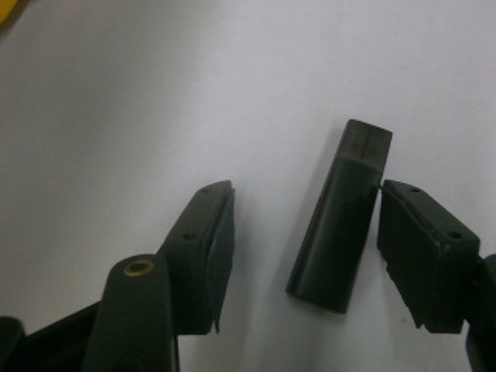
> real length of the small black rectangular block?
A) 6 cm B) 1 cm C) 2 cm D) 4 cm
A
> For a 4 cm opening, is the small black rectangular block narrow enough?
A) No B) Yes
B
